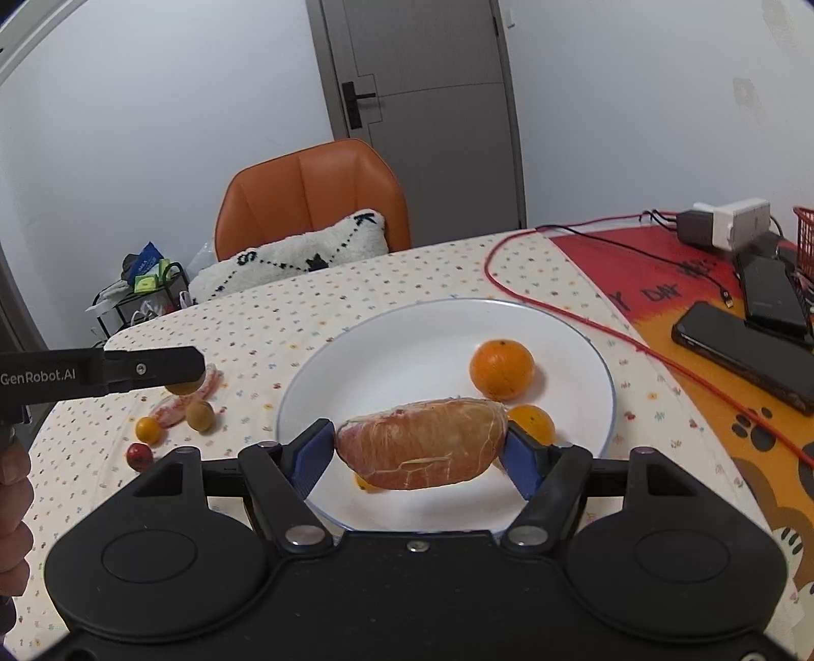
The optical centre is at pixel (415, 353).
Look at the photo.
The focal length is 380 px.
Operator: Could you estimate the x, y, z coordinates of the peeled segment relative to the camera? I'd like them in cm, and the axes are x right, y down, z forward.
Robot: (0.7, 3.4, 11.9)
